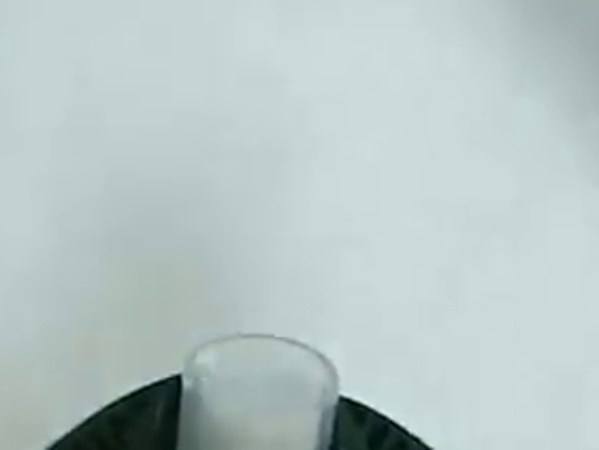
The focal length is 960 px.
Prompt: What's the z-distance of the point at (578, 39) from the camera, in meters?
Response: 0.427 m

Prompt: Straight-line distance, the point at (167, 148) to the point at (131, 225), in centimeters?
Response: 4.0 cm

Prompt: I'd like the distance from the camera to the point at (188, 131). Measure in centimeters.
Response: 40.3 cm

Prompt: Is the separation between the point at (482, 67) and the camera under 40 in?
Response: yes

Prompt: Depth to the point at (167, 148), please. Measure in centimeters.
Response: 39.8 cm

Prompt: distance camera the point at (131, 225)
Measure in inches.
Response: 14.8 in

